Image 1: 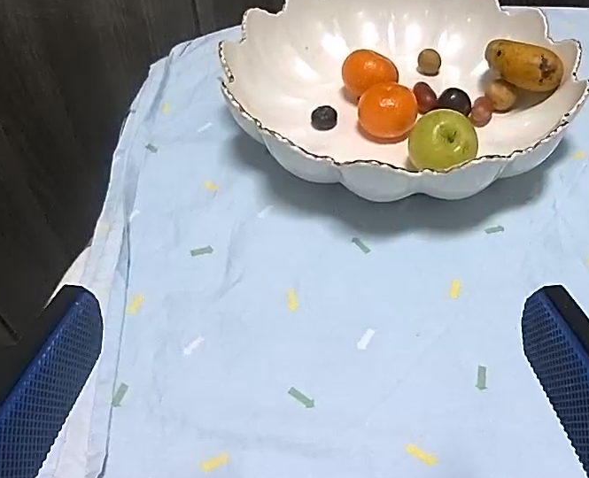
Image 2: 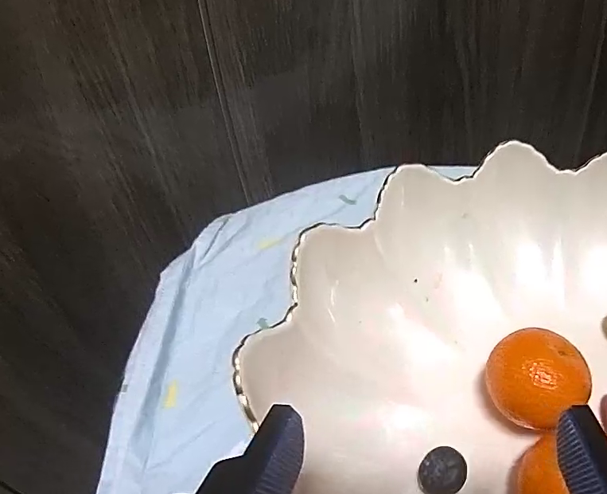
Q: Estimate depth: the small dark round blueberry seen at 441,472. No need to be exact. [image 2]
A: I'd estimate 0.18 metres.
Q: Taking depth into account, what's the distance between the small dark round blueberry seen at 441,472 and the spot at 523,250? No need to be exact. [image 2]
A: Around 0.12 metres.
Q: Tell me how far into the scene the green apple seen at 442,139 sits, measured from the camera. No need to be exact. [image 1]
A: 0.34 metres from the camera.
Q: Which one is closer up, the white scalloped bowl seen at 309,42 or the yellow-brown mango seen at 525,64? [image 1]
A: The yellow-brown mango, it seems.
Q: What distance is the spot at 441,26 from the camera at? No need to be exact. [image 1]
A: Maybe 0.47 metres.
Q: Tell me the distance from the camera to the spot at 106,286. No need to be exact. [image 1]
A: Depth: 0.33 metres.
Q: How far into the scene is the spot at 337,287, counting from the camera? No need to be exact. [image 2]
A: 0.21 metres or so.
